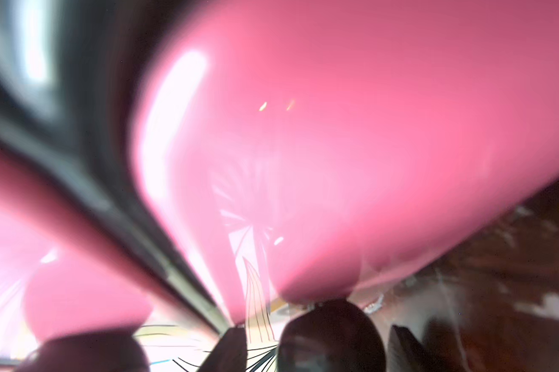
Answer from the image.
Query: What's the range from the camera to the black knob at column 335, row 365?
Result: 0.073 m
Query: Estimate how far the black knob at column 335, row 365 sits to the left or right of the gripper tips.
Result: right by 0.005 m
